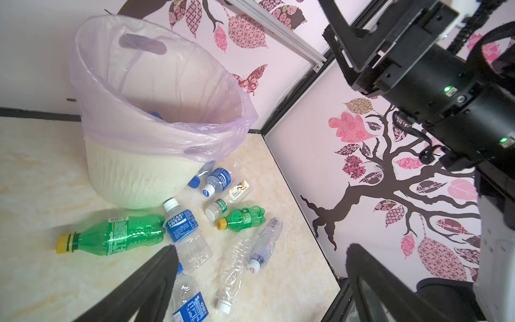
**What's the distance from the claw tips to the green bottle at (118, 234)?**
~367 millimeters

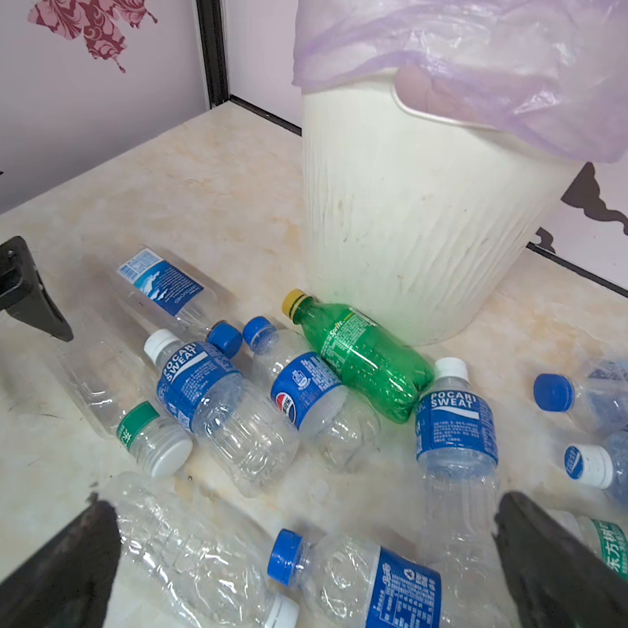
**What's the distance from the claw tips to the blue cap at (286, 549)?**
~215 millimeters

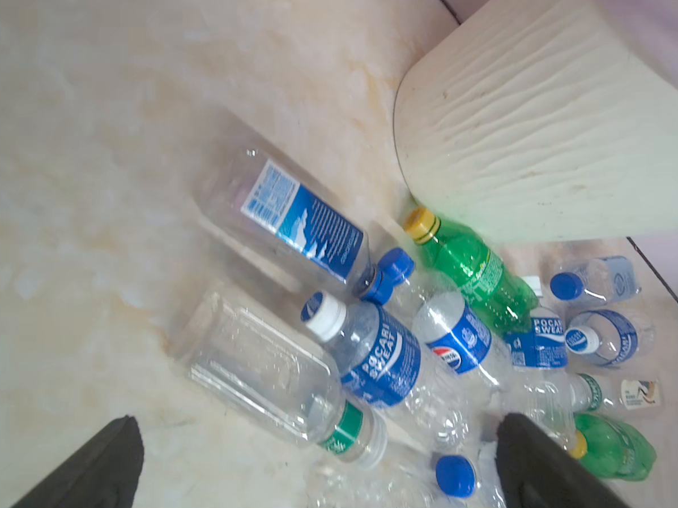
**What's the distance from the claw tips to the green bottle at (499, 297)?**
~327 millimeters

